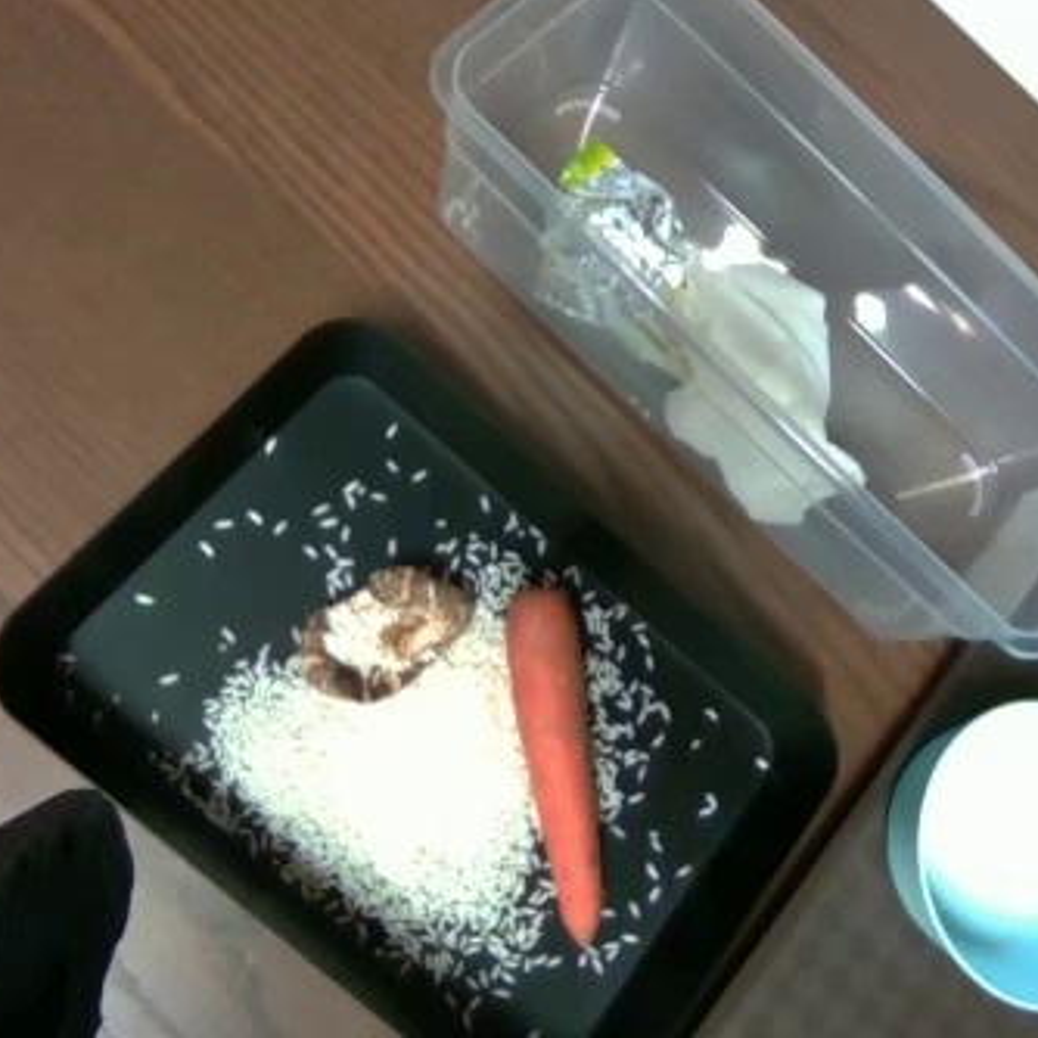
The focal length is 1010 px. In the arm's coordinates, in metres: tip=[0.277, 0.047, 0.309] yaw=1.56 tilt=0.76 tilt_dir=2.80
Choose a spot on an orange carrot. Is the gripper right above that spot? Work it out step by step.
Orange carrot: pixel (548, 663)
Spot straight below the gripper: (356, 761)
Gap right in the image: about 0.067 m
Gap up in the image: about 0.037 m
Image right, in the arm's axes = (cos(yaw), sin(yaw)) = (cos(1.56), sin(1.56)) = (0.011, 1.000)
Image up, in the arm's axes = (-sin(yaw), cos(yaw)) = (-1.000, 0.011)
Move = gap right * image right + gap up * image up = 0.067 * (0.011, 1.000) + 0.037 * (-1.000, 0.011) = (-0.036, 0.067) m
Target = tip + move = (0.277, 0.047) + (-0.036, 0.067) = (0.241, 0.114) m
Distance to move = sqrt((-0.036)^2 + 0.067^2) = 0.076 m
Lined up (within 0.02 m)? 0.076 >= 0.02, so no
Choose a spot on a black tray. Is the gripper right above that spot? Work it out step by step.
Black tray: pixel (355, 405)
Spot straight below the gripper: (356, 761)
Gap right in the image: about -0.011 m
Gap up in the image: about 0.141 m
Image right, in the arm's axes = (cos(yaw), sin(yaw)) = (cos(1.56), sin(1.56)) = (0.011, 1.000)
Image up, in the arm's axes = (-sin(yaw), cos(yaw)) = (-1.000, 0.011)
Move = gap right * image right + gap up * image up = -0.011 * (0.011, 1.000) + 0.141 * (-1.000, 0.011) = (-0.141, -0.009) m
Target = tip + move = (0.277, 0.047) + (-0.141, -0.009) = (0.136, 0.038) m
Distance to move = sqrt((-0.141)^2 + (-0.009)^2) = 0.141 m
Lined up (within 0.02 m)? 0.141 >= 0.02, so no
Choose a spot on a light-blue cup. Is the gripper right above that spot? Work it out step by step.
Light-blue cup: pixel (996, 784)
Spot straight below the gripper: (356, 761)
Gap right in the image: about 0.278 m
Gap up in the image: about -0.009 m
Image right, in the arm's axes = (cos(yaw), sin(yaw)) = (cos(1.56), sin(1.56)) = (0.011, 1.000)
Image up, in the arm's axes = (-sin(yaw), cos(yaw)) = (-1.000, 0.011)
Move = gap right * image right + gap up * image up = 0.278 * (0.011, 1.000) + (-0.009) * (-1.000, 0.011) = (0.012, 0.278) m
Target = tip + move = (0.277, 0.047) + (0.012, 0.278) = (0.289, 0.325) m
Distance to move = sqrt(0.012^2 + 0.278^2) = 0.278 m
Lined up (within 0.02 m)? 0.278 >= 0.02, so no
